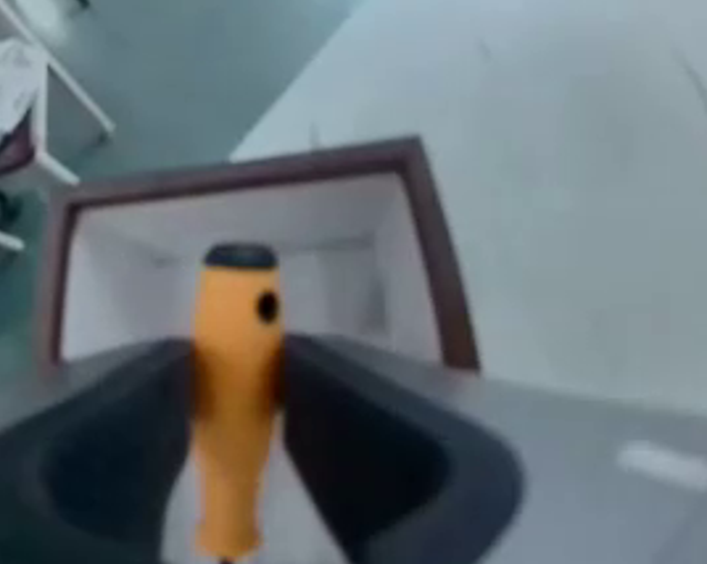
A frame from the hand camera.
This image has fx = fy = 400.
Query: From the camera's point of view, is the spot at pixel column 178, row 162 more than 20 inches away? Yes or no?
Result: Yes.
Query: Checking: how far is the brown-rimmed white box near column 444, row 264 from my camera right now? Don't guess: give "can't see it" if it isn't shown.
Result: 4.9 inches.
Query: What's the 3D distance the spot at pixel column 185, row 43 to the spot at pixel column 96, row 1?
Result: 21.9 inches.
